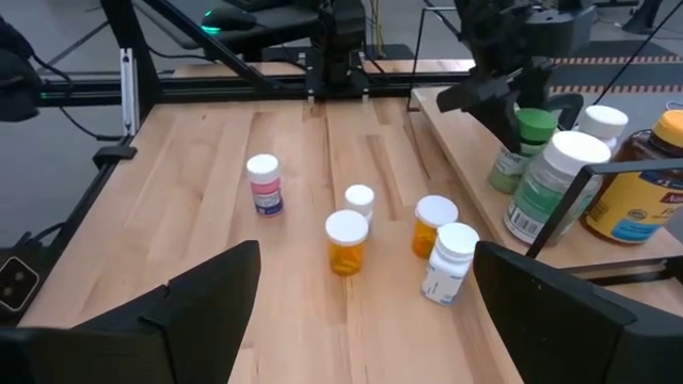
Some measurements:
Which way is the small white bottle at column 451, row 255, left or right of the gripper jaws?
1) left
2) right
2)
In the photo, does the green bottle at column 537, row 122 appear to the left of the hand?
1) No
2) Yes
1)
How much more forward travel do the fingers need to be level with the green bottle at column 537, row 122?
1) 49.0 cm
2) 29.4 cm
2)
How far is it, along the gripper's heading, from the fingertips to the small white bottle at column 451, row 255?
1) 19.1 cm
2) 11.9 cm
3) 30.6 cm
1)
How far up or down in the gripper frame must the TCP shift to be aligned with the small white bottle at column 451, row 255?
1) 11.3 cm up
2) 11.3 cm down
2)
